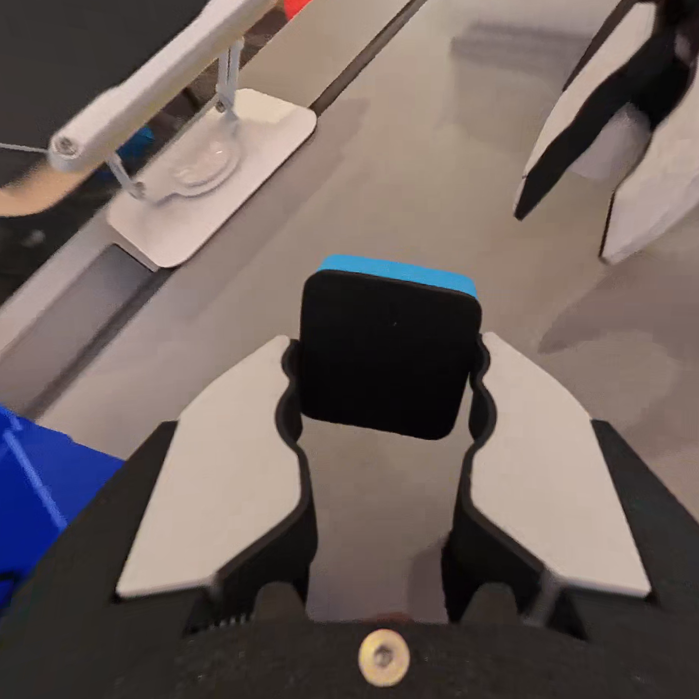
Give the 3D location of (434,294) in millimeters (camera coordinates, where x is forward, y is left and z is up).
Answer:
(111, -24, 15)

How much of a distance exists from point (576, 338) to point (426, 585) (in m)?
0.173

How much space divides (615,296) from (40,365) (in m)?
0.503

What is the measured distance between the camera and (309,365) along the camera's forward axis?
0.124m

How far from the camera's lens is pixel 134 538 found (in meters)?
0.069

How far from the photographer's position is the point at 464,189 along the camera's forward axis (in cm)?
33.9

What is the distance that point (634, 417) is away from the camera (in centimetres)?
21.6

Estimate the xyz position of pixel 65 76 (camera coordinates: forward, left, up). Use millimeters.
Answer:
(299, 180, 174)

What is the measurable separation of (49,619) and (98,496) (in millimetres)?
22

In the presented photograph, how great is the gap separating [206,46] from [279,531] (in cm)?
36.6

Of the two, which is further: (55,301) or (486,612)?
(55,301)

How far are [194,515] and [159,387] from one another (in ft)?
1.043

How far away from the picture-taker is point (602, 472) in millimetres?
72

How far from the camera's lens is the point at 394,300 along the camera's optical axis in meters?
0.113

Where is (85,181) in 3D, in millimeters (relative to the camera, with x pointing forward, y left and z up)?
(1916, 1088, 698)

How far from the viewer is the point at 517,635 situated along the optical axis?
47 millimetres

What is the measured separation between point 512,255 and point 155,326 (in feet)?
1.034

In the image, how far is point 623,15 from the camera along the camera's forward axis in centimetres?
17.5

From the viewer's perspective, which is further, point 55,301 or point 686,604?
point 55,301

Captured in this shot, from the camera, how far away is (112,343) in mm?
411
